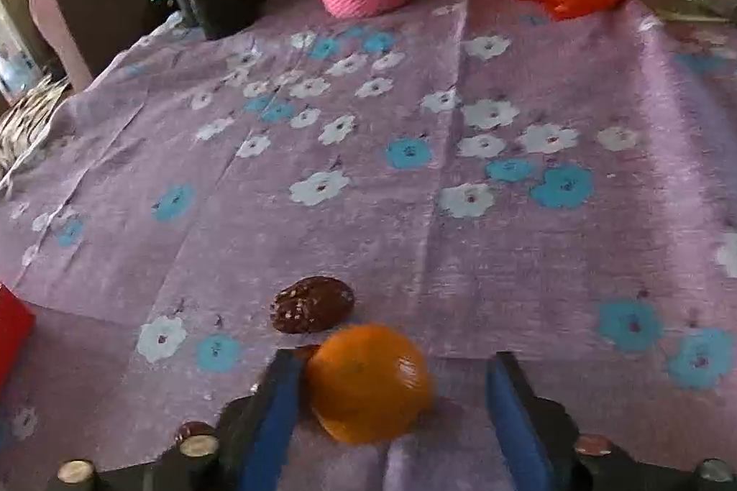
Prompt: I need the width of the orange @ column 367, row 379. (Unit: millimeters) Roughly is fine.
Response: 34 mm

